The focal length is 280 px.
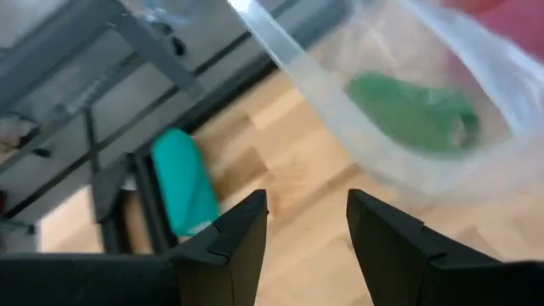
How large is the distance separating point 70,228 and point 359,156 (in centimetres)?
34.9

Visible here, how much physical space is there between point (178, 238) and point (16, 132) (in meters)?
1.290

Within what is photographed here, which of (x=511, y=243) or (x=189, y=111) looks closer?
(x=511, y=243)

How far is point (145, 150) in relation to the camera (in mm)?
323

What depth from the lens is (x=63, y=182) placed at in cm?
150.9

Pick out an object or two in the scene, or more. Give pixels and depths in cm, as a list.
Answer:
- green roll (411, 110): 25.3 cm
- teal roll (184, 191): 27.0 cm

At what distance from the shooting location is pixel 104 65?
3.226 feet

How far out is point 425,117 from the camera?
246 millimetres

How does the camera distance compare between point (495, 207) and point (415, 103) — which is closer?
point (495, 207)

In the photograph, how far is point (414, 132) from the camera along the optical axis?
0.804 feet

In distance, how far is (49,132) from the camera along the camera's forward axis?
1.104 metres

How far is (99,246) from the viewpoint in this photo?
0.298 m

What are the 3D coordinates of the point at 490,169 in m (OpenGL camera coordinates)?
(0.172, -0.011, -0.215)

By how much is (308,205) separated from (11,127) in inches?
55.85

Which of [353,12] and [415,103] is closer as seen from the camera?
[415,103]

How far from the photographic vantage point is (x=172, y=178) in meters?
0.280

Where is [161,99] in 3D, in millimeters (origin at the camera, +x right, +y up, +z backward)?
(-619, 314, -1508)

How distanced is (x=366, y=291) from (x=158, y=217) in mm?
205
